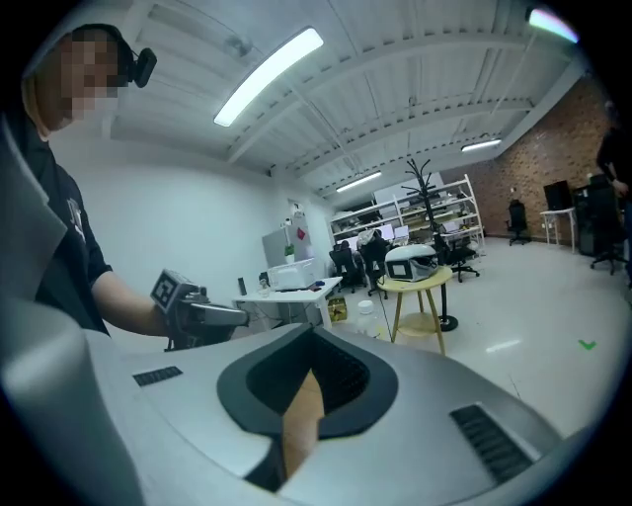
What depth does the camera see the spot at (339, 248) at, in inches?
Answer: 130.4 in
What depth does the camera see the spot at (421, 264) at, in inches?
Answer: 36.4 in
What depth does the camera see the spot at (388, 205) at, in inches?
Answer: 143.4 in
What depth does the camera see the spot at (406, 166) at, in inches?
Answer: 133.8 in
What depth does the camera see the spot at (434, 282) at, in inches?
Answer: 32.2 in
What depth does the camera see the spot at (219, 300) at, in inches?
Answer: 58.6 in
